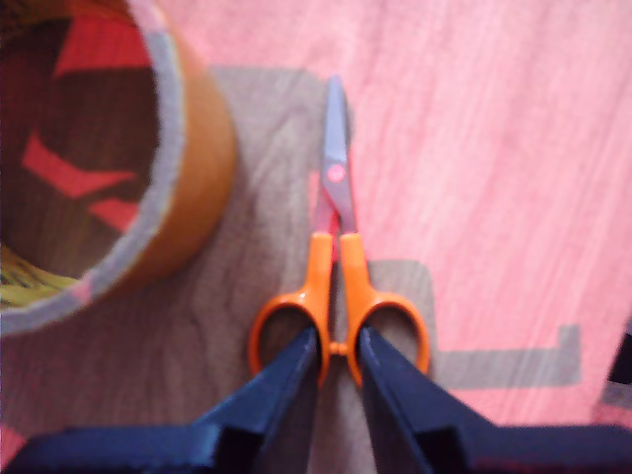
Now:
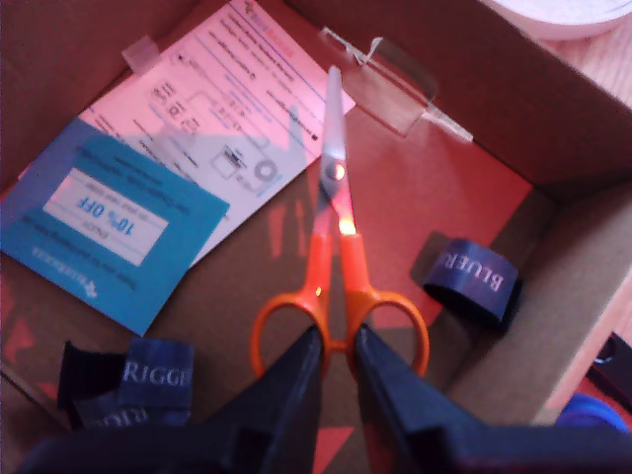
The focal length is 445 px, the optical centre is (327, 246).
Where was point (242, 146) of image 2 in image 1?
out of view
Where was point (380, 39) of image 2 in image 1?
out of view
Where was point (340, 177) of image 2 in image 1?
moved
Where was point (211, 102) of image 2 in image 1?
out of view
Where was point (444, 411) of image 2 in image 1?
on the gripper
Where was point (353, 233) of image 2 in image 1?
moved
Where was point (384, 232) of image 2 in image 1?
out of view
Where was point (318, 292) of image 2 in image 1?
moved
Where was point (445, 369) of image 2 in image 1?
out of view
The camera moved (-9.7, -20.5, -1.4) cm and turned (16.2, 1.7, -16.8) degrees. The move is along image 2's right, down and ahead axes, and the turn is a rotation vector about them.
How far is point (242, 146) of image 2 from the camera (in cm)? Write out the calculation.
Same point in image 1: out of view, so can't triangulate
Depth ≈ 19.4 cm
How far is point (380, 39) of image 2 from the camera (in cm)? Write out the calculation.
Same point in image 1: out of view, so can't triangulate
Depth ≈ 19.3 cm
